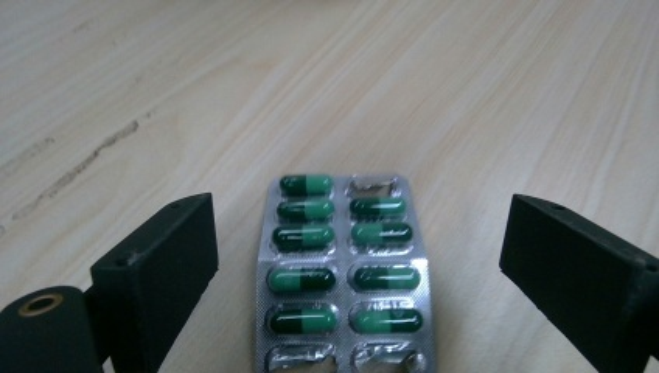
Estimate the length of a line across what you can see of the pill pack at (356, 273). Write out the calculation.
Real size ≈ 6.0 cm
Opposite edges: (257, 273), (428, 273)
Size in pixels = 428 − 257 = 171 px
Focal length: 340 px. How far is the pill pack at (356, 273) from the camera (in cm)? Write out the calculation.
Depth = focal length × real size / size in pixels = 340 × 6.0 / 171 = 11.9 cm
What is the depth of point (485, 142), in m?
0.152
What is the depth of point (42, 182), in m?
0.144
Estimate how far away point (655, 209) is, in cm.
13.6
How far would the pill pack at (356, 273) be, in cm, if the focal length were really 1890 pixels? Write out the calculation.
Depth = focal length × real size / size in pixels = 1890 × 6.0 / 171 = 66.3 cm
